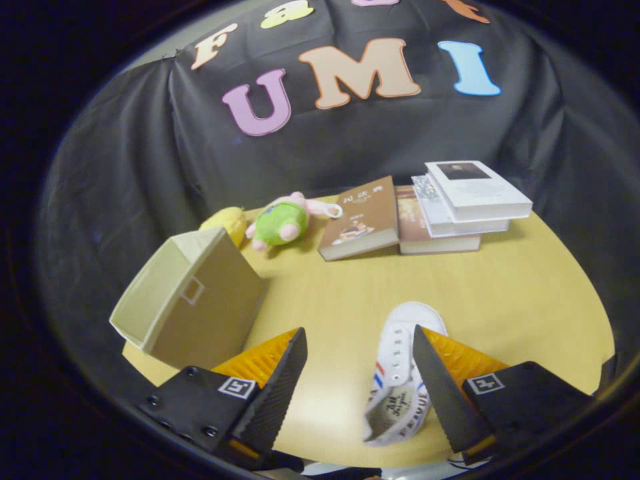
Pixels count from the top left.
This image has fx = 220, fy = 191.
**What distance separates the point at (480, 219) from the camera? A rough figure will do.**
Estimated at 31 cm.

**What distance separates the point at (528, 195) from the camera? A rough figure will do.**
Estimated at 52 cm.

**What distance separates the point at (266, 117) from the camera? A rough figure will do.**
Estimated at 73 cm.

